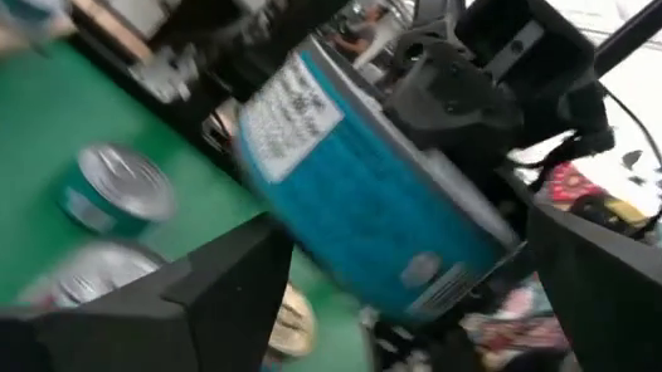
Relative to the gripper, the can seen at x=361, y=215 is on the left.
